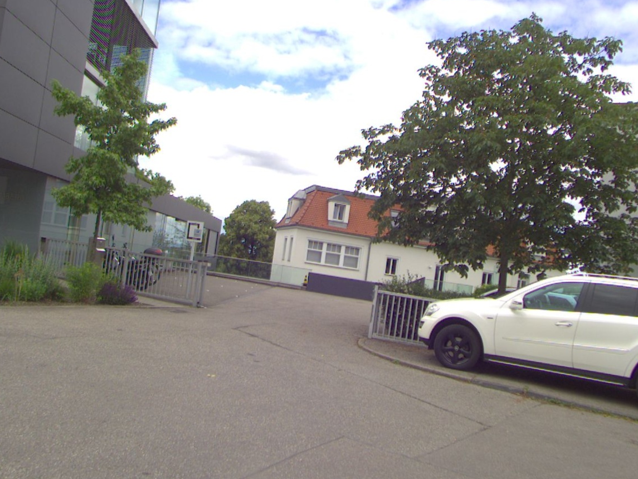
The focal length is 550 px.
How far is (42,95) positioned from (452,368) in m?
12.3

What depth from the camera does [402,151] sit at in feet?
42.1

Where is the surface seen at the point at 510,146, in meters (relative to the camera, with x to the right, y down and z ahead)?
(3.69, -1.71, 10.80)

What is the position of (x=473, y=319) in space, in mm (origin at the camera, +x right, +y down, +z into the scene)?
(2490, 1251, 8941)

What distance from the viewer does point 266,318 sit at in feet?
44.9

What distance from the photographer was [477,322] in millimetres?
8897

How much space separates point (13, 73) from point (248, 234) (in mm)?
57182

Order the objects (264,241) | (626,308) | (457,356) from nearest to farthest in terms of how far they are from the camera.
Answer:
1. (626,308)
2. (457,356)
3. (264,241)

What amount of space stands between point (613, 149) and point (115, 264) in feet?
39.1

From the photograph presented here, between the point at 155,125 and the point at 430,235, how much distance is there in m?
6.60

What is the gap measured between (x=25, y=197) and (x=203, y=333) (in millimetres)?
9362

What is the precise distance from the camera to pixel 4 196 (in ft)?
51.1

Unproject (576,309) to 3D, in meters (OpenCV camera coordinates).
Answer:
(3.80, 0.99, 8.26)

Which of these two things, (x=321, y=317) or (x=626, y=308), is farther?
(x=321, y=317)

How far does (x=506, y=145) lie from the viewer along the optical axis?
1081 cm

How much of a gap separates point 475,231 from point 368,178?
3.01m

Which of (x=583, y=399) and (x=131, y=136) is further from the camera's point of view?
(x=131, y=136)

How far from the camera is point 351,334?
12.5m

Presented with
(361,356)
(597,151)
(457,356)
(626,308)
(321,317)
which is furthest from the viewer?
(321,317)

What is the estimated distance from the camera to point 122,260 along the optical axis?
14.6 meters

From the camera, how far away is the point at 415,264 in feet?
134

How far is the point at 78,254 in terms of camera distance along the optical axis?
15.0 meters

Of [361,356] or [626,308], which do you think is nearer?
[626,308]
